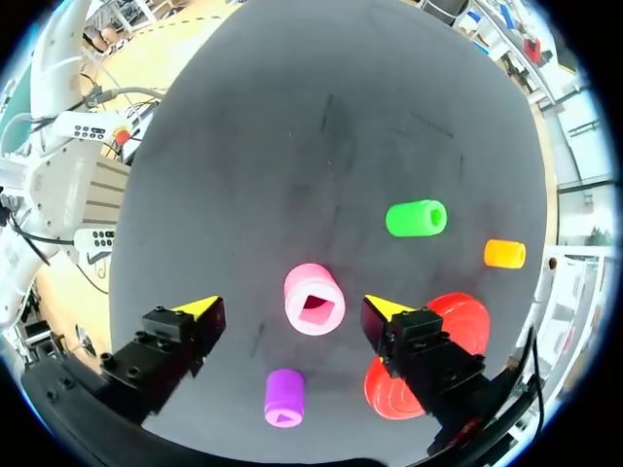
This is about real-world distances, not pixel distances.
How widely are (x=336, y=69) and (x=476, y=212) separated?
21.6cm

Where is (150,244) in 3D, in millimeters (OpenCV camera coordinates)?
(-148, 17, 164)

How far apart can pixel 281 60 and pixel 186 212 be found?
18.3cm

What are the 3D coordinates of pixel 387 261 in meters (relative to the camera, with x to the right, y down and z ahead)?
(0.075, 0.029, 0.164)

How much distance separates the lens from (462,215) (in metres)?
0.165

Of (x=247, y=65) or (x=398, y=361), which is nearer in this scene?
(x=398, y=361)

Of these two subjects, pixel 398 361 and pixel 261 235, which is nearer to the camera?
pixel 398 361

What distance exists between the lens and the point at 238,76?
0.165 meters

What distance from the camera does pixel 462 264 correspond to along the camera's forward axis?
16.4 centimetres

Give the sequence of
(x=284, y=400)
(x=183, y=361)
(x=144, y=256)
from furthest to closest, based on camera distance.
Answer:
(x=144, y=256), (x=284, y=400), (x=183, y=361)

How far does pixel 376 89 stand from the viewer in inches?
6.54

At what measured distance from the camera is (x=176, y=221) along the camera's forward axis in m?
0.164

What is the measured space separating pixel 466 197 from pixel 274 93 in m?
0.224

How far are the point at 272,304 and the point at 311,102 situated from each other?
18.3 centimetres

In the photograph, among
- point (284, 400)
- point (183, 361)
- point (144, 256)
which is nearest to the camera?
point (183, 361)

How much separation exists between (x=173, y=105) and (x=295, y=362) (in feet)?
0.957

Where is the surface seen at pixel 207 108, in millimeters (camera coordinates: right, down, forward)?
(-92, -118, 164)

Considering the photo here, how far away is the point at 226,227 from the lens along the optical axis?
0.164m

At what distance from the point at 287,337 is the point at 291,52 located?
0.952 ft

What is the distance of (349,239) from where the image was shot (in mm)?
164

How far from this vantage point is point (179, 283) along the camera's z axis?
164mm

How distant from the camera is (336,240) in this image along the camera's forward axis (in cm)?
16.4

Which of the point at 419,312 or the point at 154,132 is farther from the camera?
the point at 154,132
